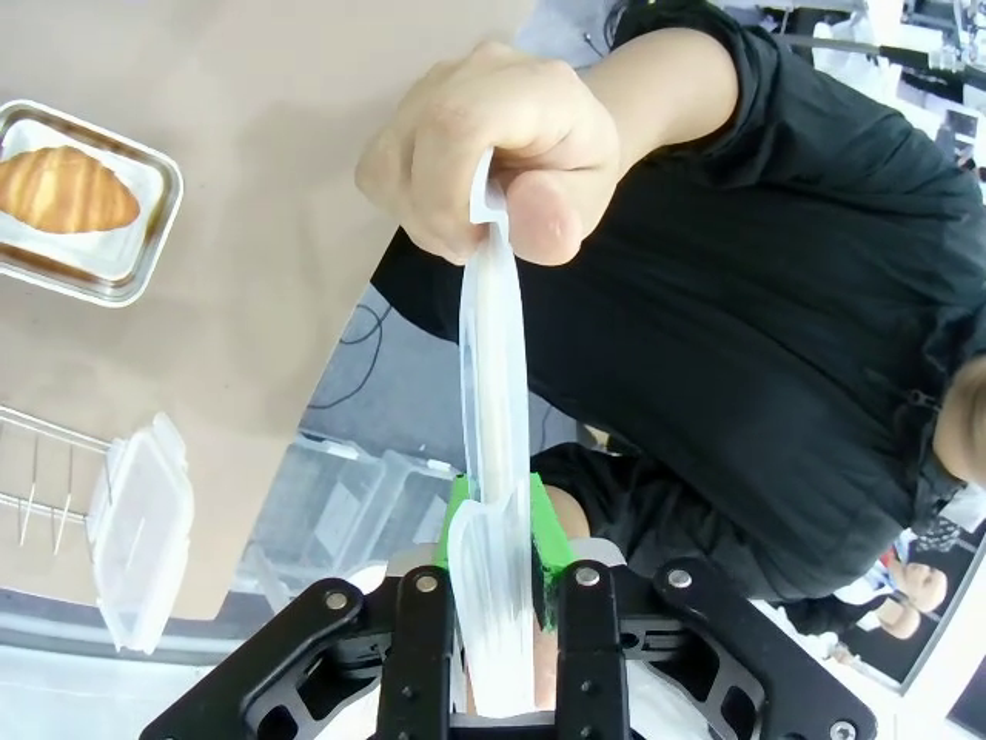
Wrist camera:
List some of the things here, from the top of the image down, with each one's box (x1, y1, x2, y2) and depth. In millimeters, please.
silver metal tray: [0, 100, 183, 308], 347 mm
croissant: [0, 146, 140, 234], 314 mm
metal wire rack: [0, 405, 109, 555], 415 mm
clear plastic storage box: [240, 435, 458, 595], 1732 mm

